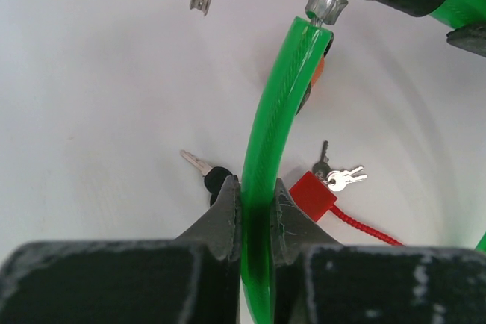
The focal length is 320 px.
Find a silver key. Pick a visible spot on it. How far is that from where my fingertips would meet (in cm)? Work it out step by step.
Where the fingertips would meet: pixel (258, 183), depth ≈ 14.9 cm
Silver key: pixel (202, 166), depth ≈ 26.0 cm
Forward = object depth − fingertip depth = 26.0 − 14.9 = 11.1 cm
Right of the fingertips ≈ -4.7 cm
Down from the fingertips ≈ -0.1 cm
Distance = √(forward² + right² + down²) = √(11.1² + (-4.7)² + (-0.1)²) = 12.1 cm
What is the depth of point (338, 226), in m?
0.249
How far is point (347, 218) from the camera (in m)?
0.248
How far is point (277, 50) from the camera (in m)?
0.289
